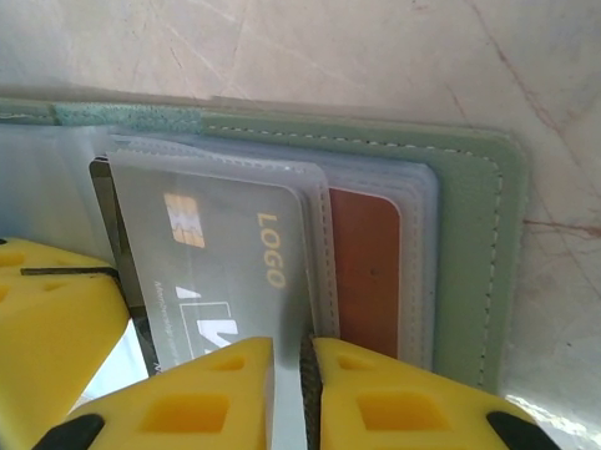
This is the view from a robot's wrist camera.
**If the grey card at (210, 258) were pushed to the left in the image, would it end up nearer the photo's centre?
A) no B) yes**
A

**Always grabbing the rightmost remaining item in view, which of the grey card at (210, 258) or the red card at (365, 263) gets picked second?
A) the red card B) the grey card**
B

